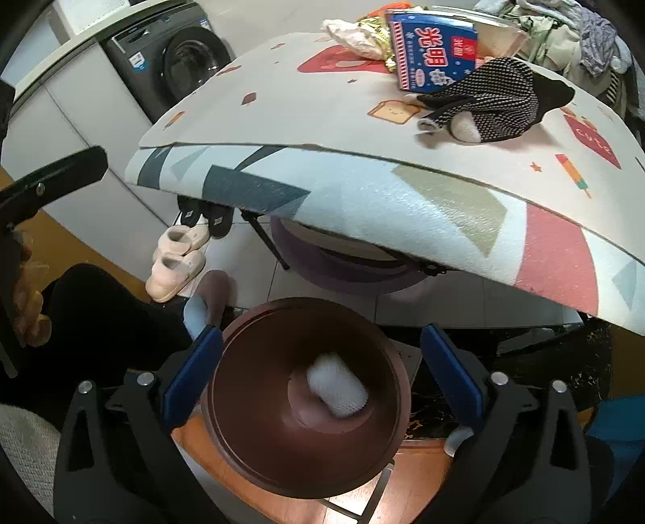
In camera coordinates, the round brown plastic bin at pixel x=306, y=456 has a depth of 293 mm.
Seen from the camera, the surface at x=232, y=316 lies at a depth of 687 mm.
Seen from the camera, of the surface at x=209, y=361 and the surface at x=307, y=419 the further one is the surface at x=307, y=419.
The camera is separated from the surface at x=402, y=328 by 577 mm.
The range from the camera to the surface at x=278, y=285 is 698 mm.
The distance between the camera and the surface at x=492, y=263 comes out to 125 mm.
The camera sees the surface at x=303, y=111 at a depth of 224 mm.
